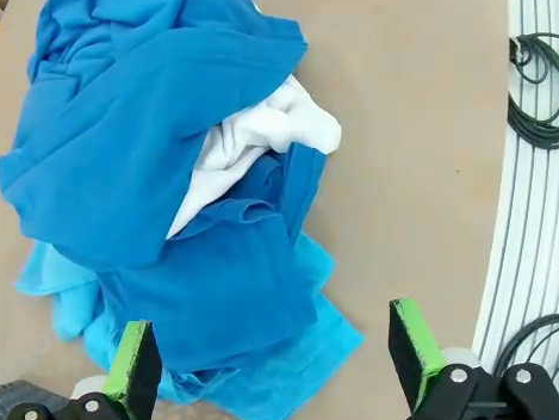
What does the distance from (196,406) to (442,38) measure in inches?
17.83

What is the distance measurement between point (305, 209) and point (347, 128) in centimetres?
12.3

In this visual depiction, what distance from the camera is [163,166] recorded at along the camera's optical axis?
0.835ft

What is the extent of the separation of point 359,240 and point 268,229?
0.126 m

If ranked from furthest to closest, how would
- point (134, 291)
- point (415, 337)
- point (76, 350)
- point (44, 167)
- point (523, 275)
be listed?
point (523, 275)
point (76, 350)
point (134, 291)
point (44, 167)
point (415, 337)

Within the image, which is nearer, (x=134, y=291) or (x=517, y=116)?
(x=134, y=291)

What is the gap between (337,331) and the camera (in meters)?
0.380

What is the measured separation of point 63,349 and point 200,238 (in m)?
0.223

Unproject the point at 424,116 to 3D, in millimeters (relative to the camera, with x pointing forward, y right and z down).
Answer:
(409, 146, -93)

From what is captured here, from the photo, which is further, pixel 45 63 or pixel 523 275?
pixel 523 275

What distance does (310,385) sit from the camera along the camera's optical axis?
0.376 meters

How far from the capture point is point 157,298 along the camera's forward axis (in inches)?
11.21

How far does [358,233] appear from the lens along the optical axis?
397 millimetres

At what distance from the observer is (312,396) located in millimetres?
383

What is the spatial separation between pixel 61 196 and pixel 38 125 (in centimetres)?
6.1

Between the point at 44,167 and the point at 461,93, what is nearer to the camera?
the point at 44,167

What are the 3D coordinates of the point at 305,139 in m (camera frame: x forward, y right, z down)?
(0.322, 0.020, -0.053)

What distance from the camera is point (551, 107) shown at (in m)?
0.562

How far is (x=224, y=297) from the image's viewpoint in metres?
0.298

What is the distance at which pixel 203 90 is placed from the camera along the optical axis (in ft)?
0.849

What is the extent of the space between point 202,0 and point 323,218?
221mm

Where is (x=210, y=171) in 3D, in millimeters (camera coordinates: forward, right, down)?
(285, -46, -26)

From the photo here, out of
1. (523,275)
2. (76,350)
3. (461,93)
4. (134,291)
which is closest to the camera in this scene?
(134,291)
